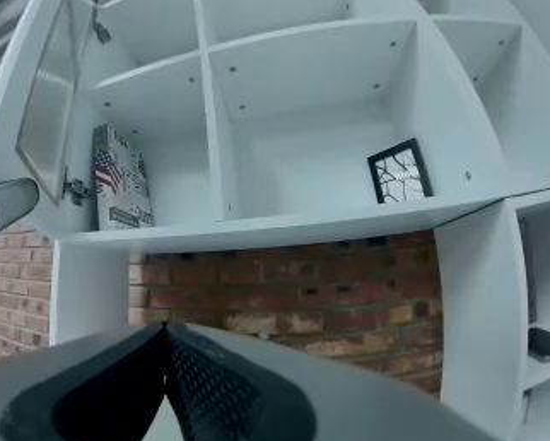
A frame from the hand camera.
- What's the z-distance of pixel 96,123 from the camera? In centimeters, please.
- Approximately 42.8 centimeters
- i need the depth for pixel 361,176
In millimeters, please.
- Approximately 592 millimeters
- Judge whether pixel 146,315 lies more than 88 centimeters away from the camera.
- No
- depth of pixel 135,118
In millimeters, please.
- Approximately 506 millimeters
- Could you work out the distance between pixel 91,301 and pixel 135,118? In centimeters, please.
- Approximately 42.2 centimeters
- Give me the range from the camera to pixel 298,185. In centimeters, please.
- Approximately 58.8 centimeters
